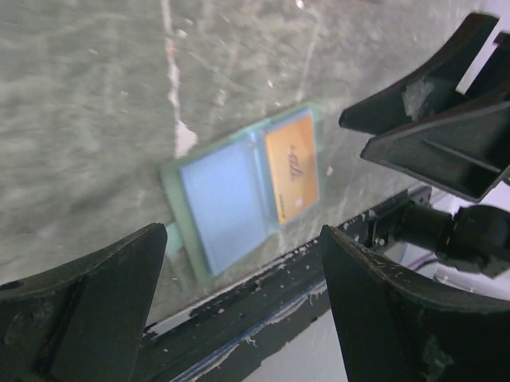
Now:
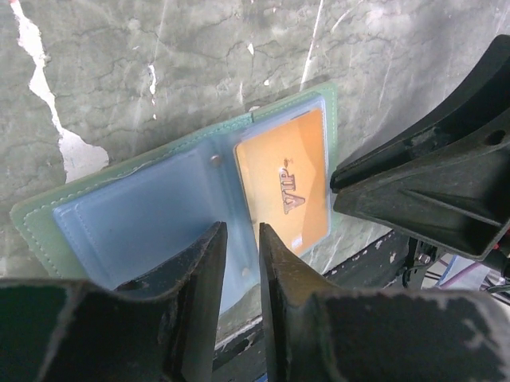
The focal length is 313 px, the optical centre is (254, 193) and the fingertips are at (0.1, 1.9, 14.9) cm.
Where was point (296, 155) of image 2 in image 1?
[297, 143]
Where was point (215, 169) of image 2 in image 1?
[252, 151]
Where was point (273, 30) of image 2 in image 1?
[282, 74]
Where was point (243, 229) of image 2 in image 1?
[266, 191]
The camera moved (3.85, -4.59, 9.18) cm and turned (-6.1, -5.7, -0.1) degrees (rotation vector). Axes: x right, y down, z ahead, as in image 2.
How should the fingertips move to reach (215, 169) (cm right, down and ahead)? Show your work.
Match in image 1: (252, 151)
Lens distortion: small
With the camera's turn undone = (252, 151) rotated by (6.1, 5.7, 0.1) degrees = (284, 116)
Disparity in x = 284 − 215 = 69 px
Pixels from centre = 284 − 254 = 30 px
Depth = (focal length × move right − pixels from centre × move ahead) / disparity = (313 × 3.85 − 30 × 9.18) / 69 = (1205.05 − 275.4) / 69 = 929.65 / 69 = 13.5 cm
Right of the camera = (x − centre x) × depth / focal length = (215 − 254) × 13.5 / 313 = -1.7 cm
Down from the camera = (y − centre y) × depth / focal length = (169 − 193) × 13.5 / 313 = -1.0 cm
From the fingertips = (right, down, depth) − fingertips = (-1.7, -1.0, 13.5) − (0.1, 1.9, 14.9) = (-1.8, -2.9, -1.4) cm
Between the fingers? no
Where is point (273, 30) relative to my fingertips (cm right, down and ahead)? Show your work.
Match in image 1: (282, 74)
Lens distortion: small
With the camera's turn undone = (282, 74) rotated by (6.1, 5.7, 0.1) degrees = (316, 32)
Disparity in x = 316 − 273 = 43 px
Pixels from centre = 316 − 254 = 62 px
Depth = (focal length × move right − pixels from centre × move ahead) / disparity = (313 × 3.85 − 62 × 9.18) / 43 = (1205.05 − 569.16) / 43 = 635.89 / 43 = 14.8 cm
Right of the camera = (x − centre x) × depth / focal length = (273 − 254) × 14.8 / 313 = 0.9 cm
Down from the camera = (y − centre y) × depth / focal length = (30 − 193) × 14.8 / 313 = -7.7 cm
From the fingertips = (right, down, depth) − fingertips = (0.9, -7.7, 14.8) − (0.1, 1.9, 14.9) = (0.8, -9.6, -0.1) cm
Between the fingers? no
